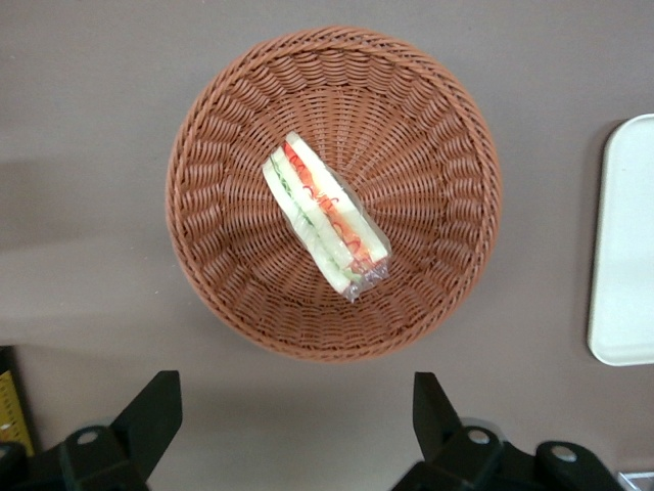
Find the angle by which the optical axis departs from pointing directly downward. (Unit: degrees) 14
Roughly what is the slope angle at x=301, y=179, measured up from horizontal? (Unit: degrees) 47
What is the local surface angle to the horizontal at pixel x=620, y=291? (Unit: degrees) 0
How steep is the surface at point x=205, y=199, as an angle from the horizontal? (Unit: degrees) 63
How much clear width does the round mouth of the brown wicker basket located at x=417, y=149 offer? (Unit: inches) 10.8
